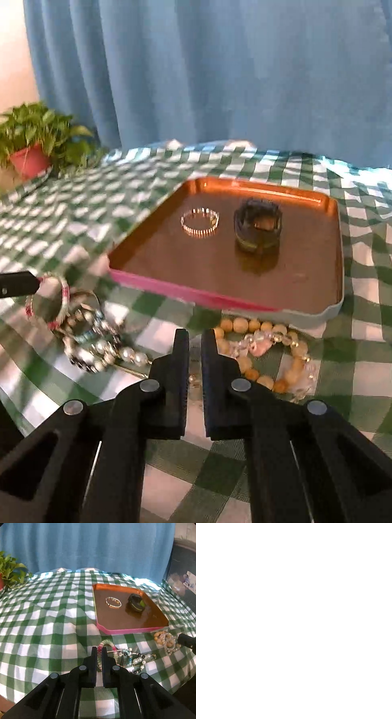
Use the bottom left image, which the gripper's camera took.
Tell me the distance between the green checked cloth located at <38, 613> and the spot at pixel <78, 649>. Write numbers in words. seventeen centimetres
Tell me the distance between the spot at pixel <93, 640> and the copper tray located at <128, 630>. Write numbers in words. nine centimetres
Tell me the distance between the spot at pixel <26, 586> and the spot at pixel <48, 646>. Write numbers in words. forty-three centimetres
Tell me the distance between the spot at pixel <68, 563> and the spot at pixel <28, 628>. Write numbers in words. forty-seven centimetres
What distance separates the copper tray located at <128, 630> from the camera? Write numbers in words. twenty-two centimetres
How far away does the green checked cloth located at <38, 613> sit from the point where this was shot? Write numbers in words. twenty-four centimetres
